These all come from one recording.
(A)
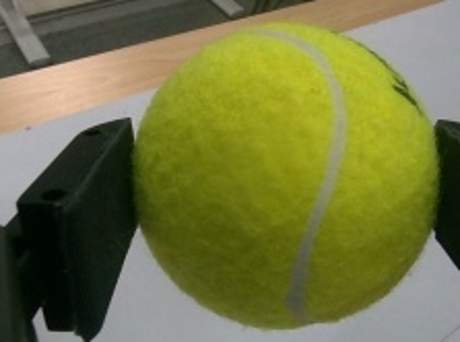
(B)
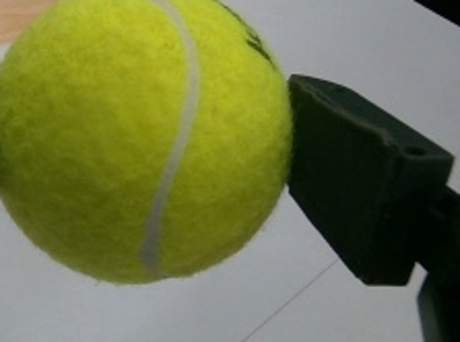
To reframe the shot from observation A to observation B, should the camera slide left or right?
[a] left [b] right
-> b
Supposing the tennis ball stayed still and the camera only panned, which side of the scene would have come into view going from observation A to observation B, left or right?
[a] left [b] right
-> b
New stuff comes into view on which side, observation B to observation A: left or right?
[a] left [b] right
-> a
